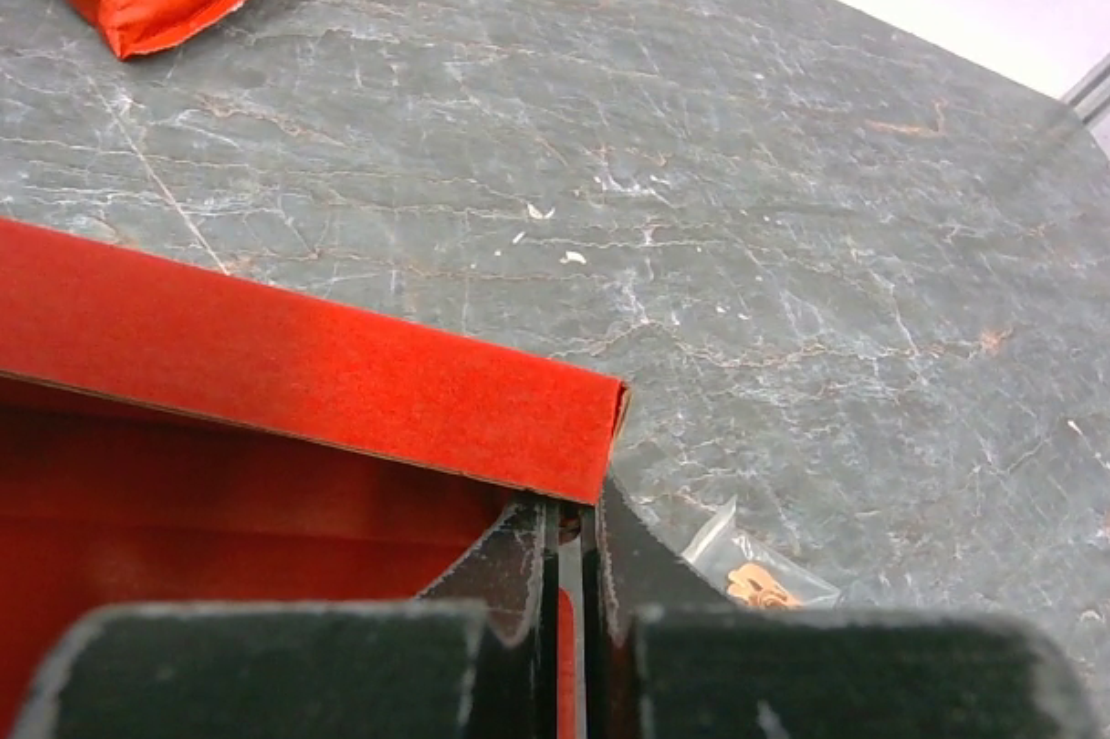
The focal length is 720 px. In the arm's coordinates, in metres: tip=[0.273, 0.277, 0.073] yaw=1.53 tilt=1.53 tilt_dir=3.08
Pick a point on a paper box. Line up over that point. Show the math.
Paper box: at (159, 391)
Spot straight below the gripper: (493, 580)
Offset right in the image: about -0.070 m
Offset up in the image: about -0.018 m (measured parallel to the ground, though from here the point appears above the landing spot)
Image right, in the arm's axes = (cos(yaw), sin(yaw)) = (cos(1.53), sin(1.53)) = (0.041, 0.999)
Image up, in the arm's axes = (-sin(yaw), cos(yaw)) = (-0.999, 0.041)
Move = offset right * image right + offset up * image up = -0.070 * (0.041, 0.999) + (-0.018) * (-0.999, 0.041) = (0.015, -0.071) m
Target = tip + move = (0.273, 0.277) + (0.015, -0.071) = (0.288, 0.206) m
Distance to move = sqrt(0.015^2 + (-0.071)^2) = 0.073 m
Lined up to begin with (within 0.02 m)? 0.073 >= 0.02, so no
